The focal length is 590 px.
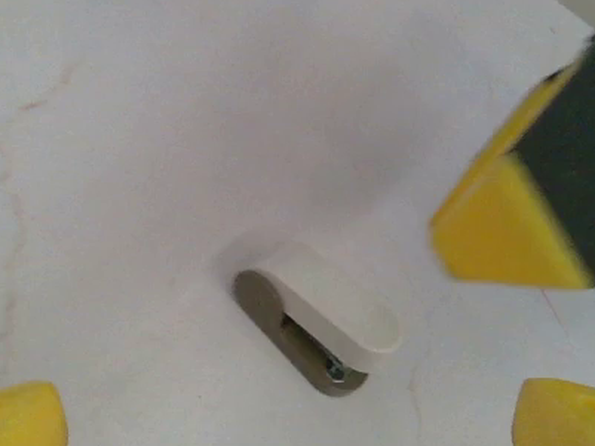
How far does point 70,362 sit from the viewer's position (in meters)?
0.210

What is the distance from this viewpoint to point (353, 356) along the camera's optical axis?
22.2 cm

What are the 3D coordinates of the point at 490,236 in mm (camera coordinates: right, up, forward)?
(48, -3, 148)

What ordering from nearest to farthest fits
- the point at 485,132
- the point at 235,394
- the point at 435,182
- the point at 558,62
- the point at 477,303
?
the point at 235,394 → the point at 477,303 → the point at 435,182 → the point at 485,132 → the point at 558,62

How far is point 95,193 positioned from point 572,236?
0.189 meters

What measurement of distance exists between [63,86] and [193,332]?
0.446 feet

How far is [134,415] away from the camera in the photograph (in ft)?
0.685

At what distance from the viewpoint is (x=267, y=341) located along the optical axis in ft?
0.795

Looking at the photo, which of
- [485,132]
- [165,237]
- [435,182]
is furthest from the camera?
[485,132]

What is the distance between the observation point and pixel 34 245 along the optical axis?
0.227 meters

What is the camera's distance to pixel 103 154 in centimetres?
26.1

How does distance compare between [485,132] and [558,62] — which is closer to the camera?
[485,132]

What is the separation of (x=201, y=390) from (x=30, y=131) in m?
0.136

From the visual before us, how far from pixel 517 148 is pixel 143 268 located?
15.8 cm

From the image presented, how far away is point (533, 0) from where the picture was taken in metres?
0.503

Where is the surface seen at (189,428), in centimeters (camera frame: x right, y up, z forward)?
(-3.9, -7.4, 21.3)

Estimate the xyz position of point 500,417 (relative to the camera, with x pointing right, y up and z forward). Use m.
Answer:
(0.090, -0.086, 0.264)

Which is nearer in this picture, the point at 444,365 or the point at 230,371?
the point at 230,371

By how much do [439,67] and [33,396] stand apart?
36.3cm

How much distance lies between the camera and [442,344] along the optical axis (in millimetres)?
274

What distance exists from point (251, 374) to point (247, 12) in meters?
0.224

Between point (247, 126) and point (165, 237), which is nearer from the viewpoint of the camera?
point (165, 237)

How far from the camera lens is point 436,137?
35.3cm
